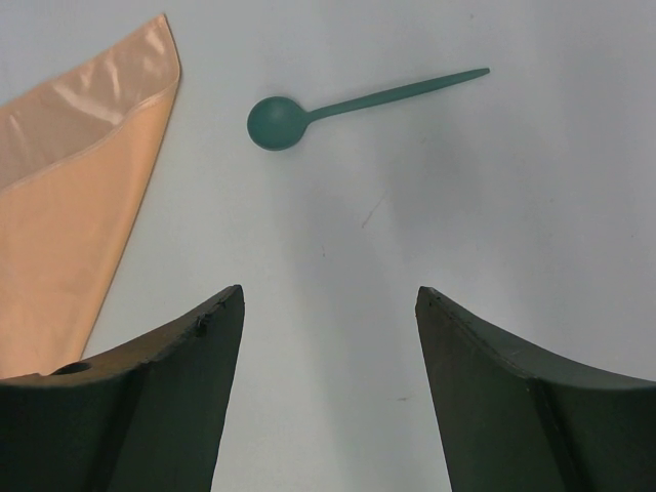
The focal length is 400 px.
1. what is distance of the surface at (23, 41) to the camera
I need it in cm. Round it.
43
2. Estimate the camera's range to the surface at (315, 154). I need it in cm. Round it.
31
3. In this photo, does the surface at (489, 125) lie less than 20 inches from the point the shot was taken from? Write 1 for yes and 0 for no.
1
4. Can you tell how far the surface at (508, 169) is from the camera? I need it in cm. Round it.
26
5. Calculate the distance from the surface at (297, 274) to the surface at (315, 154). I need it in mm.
96
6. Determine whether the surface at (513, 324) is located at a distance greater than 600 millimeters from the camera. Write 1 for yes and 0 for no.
0
